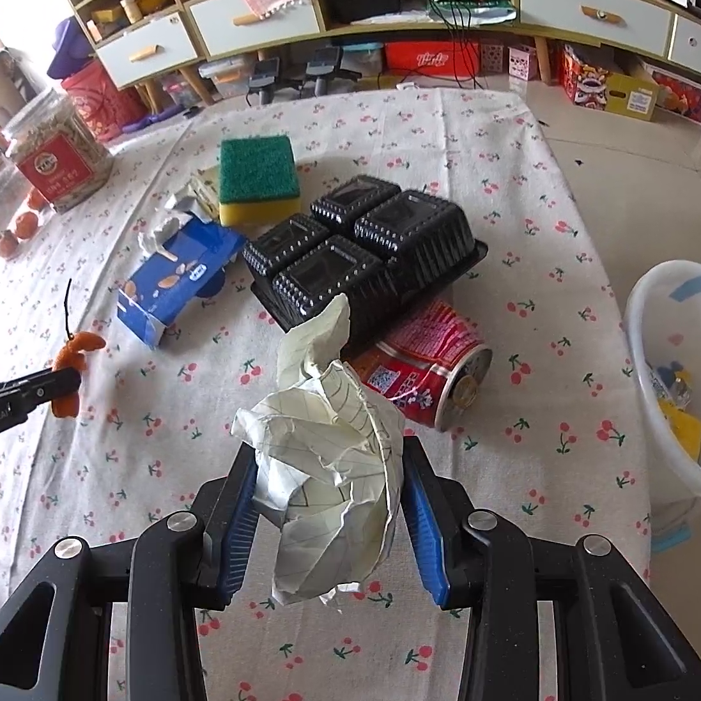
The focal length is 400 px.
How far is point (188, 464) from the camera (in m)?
0.215
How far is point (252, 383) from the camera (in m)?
0.231
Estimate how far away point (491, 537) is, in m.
0.070
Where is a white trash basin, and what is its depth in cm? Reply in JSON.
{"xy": [642, 314], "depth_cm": 20.3}
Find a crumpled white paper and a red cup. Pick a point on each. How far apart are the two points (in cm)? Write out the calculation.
Crumpled white paper: pixel (330, 473), depth ≈ 9.5 cm
Red cup: pixel (427, 365), depth ≈ 17.1 cm
Gap across the image ≈ 4.8 cm
Depth gap = 17.1 - 9.5 = 7.6 cm
Total distance = √(gap across the image² + depth gap²) = √(4.8² + 7.6²) = 9.0 cm
